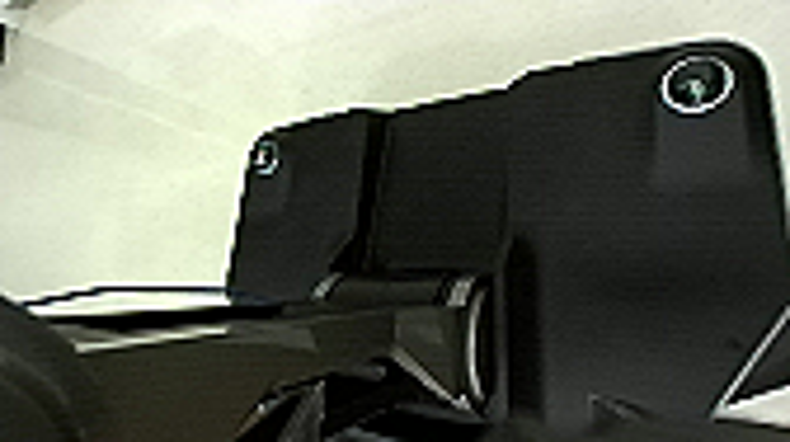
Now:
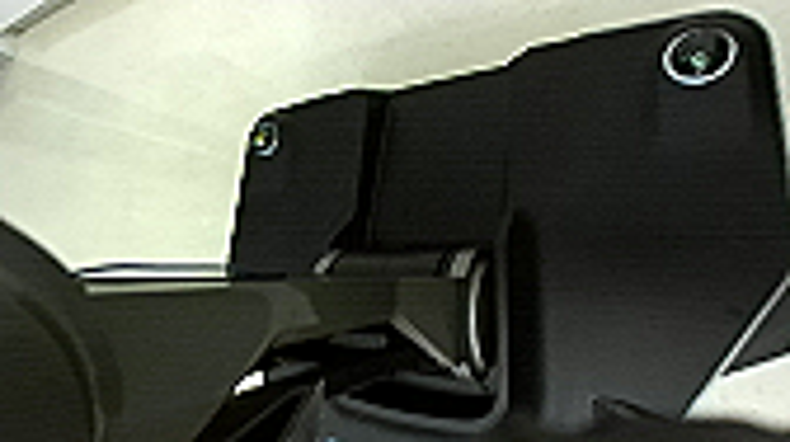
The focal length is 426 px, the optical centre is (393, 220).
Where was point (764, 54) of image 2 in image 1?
[759, 80]
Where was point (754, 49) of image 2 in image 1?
[749, 77]
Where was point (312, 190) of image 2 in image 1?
[312, 210]
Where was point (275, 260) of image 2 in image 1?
[274, 280]
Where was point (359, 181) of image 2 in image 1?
[359, 202]
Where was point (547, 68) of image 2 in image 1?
[547, 94]
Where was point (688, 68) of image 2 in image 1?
[687, 96]
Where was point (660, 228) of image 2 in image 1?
[659, 257]
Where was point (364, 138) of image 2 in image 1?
[364, 159]
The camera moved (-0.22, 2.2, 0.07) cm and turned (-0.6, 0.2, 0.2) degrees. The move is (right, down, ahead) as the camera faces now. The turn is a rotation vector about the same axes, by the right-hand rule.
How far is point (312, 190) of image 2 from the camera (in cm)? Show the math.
In image 1: (312, 210)
Lens distortion: small
Corrected for the turn = (312, 210) rotated by (0.6, -0.2, -0.2) degrees = (310, 206)
Parallax in y = 206 - 190 = 16 px
Pixels from centre = 206 - 220 = -14 px
Depth = (focal length * move down - pixels from centre * move ahead) / parallax = (426 * 2.2 - (-14) * 0.07) / 16 = (937.2 - (-0.98)) / 16 = 938.18 / 16 = 58.6 cm
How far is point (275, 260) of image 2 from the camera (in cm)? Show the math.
In image 1: (274, 280)
Lens distortion: small
Corrected for the turn = (274, 280) rotated by (0.6, -0.2, -0.2) degrees = (273, 276)
Parallax in y = 276 - 260 = 16 px
Pixels from centre = 276 - 220 = 56 px
Depth = (focal length * move down - pixels from centre * move ahead) / parallax = (426 * 2.2 - 56 * 0.07) / 16 = (937.2 - 3.92) / 16 = 933.28 / 16 = 58.3 cm
